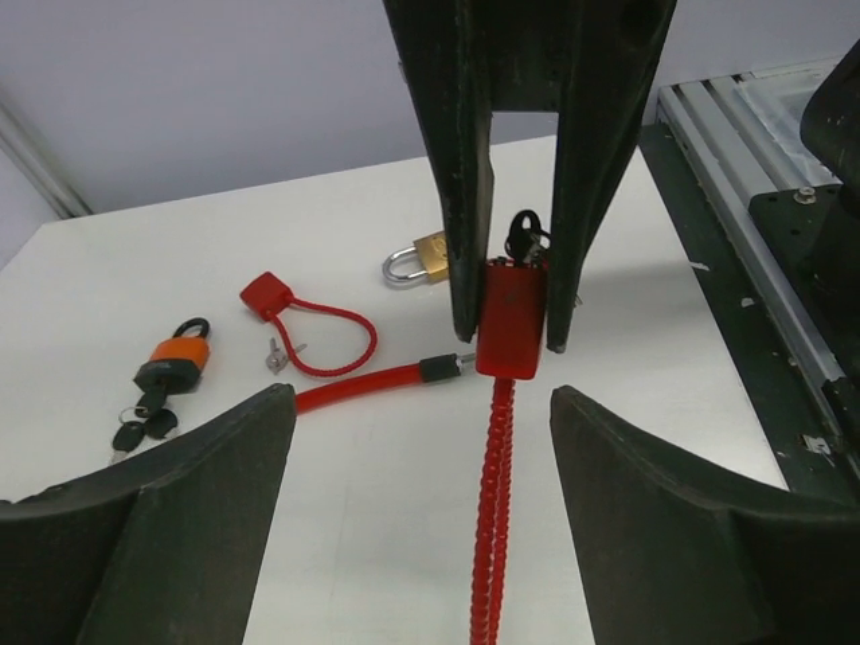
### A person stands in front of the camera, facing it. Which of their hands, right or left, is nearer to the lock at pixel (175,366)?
Right

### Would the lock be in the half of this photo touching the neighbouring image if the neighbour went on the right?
No

